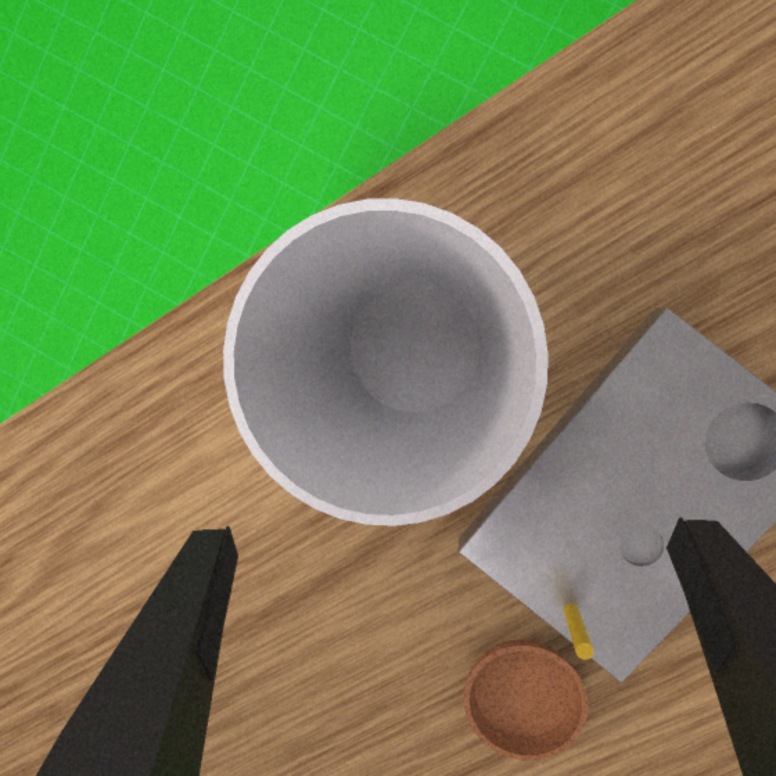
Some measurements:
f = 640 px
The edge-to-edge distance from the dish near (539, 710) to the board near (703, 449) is 1 centimeter.
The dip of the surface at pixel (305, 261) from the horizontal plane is 83 deg.
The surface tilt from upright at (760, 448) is 89 deg.
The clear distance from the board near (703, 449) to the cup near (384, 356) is 3 centimeters.
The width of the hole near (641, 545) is 2 centimeters.
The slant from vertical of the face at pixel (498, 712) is 90 deg.
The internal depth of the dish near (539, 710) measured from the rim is 1 centimeter.
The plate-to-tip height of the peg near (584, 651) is 3 centimeters.
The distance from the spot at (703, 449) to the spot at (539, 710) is 14 centimeters.
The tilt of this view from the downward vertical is 10 deg.
